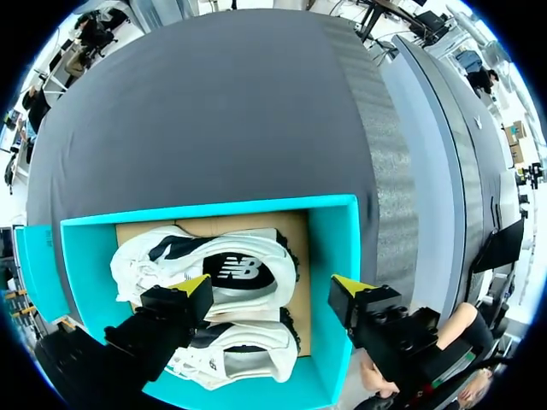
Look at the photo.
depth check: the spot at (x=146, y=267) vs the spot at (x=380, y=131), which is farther The spot at (x=380, y=131).
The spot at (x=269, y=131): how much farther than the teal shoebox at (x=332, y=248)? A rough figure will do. 10 centimeters.
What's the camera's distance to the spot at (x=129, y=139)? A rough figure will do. 26 centimeters.
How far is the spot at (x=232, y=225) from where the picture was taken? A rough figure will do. 26 centimeters.
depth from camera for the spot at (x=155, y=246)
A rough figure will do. 20 centimeters.
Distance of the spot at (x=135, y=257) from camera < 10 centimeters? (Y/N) N.
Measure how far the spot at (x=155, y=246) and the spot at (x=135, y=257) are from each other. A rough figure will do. 3 centimeters.
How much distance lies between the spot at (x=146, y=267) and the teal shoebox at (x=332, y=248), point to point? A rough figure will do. 21 centimeters.
